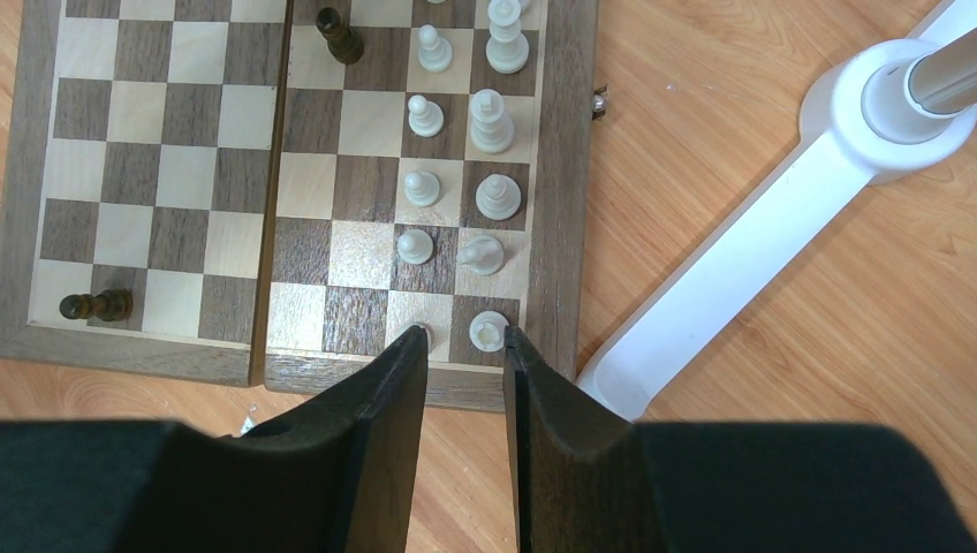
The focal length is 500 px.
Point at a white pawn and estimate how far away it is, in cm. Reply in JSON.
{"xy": [436, 52], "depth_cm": 21.8}
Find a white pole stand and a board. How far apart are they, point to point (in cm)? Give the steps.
White pole stand: pixel (873, 138), depth ≈ 20.6 cm
Board: pixel (350, 294), depth ≈ 22.9 cm
Offset in the image plane ≈ 23.5 cm
Depth offset = 22.9 − 20.6 = 2.3 cm
Total distance = √(offset in the image plane² + depth offset²) = √(23.5² + 2.3²) = 23.6 cm
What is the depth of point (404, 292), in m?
0.227
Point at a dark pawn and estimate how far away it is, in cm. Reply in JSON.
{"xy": [106, 305], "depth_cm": 23.0}
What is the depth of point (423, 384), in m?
0.136
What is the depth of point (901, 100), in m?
0.191
